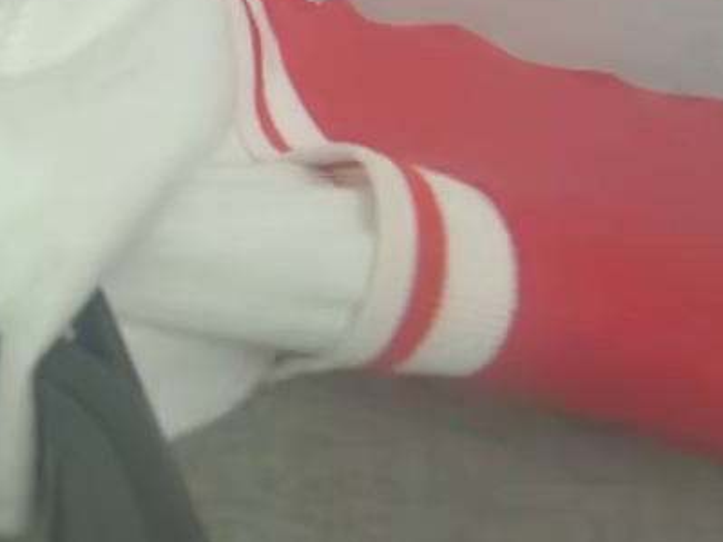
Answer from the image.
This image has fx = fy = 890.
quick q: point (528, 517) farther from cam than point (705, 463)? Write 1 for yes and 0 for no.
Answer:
0
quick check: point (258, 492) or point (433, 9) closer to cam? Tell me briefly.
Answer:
Point (258, 492), it seems.
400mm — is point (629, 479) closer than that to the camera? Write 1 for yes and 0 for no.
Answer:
1
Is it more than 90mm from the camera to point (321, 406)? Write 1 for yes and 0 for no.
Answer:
1
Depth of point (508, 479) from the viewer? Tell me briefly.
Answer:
It's 164mm away.
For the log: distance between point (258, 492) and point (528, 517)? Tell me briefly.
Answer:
Around 46mm, point to point.
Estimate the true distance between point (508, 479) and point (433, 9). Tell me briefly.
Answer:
Best guess: 301mm.
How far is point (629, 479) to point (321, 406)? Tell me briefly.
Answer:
~57mm
